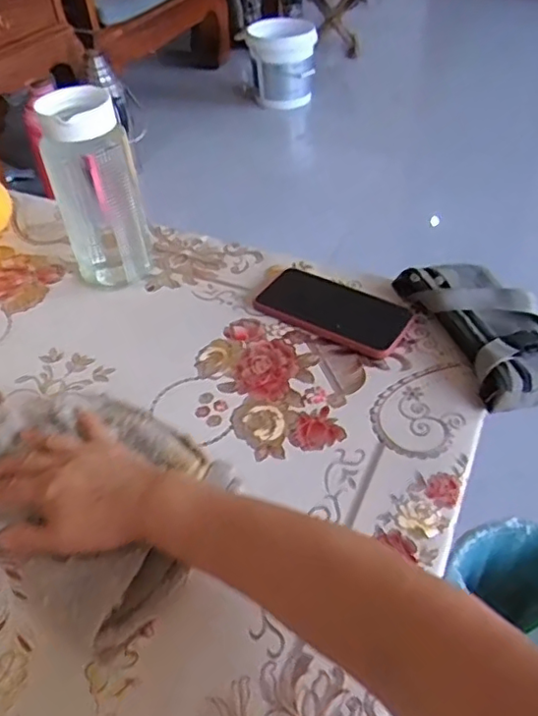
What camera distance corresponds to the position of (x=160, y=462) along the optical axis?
0.504 m

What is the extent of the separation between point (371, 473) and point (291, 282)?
0.282 m

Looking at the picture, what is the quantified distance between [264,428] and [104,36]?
1843 mm

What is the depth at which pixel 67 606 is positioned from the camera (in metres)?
0.415

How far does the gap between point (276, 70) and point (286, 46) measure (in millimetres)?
84

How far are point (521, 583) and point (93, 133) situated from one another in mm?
744

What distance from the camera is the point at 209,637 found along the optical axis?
41.5 centimetres

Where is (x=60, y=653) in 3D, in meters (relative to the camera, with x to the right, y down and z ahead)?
(-0.142, 0.202, 0.410)

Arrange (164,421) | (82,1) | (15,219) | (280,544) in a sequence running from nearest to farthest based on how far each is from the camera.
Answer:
(280,544) < (164,421) < (15,219) < (82,1)

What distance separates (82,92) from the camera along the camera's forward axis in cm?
57.3

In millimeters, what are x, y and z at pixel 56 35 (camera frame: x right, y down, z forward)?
(-630, -956, 1742)

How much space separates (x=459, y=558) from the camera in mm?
726

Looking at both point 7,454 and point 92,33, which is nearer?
point 7,454

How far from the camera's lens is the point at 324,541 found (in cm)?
34.3

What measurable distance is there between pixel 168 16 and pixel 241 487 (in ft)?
6.818

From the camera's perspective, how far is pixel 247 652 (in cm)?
40.8

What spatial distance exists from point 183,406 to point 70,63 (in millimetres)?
1663

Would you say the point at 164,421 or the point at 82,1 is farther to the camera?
the point at 82,1

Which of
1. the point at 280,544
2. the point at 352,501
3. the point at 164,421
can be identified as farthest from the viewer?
the point at 164,421

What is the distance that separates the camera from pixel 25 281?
71.3 cm

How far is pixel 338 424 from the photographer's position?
0.542m

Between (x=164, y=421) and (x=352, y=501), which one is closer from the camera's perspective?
(x=352, y=501)

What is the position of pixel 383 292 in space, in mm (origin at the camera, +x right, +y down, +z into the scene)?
(130, -75, 675)
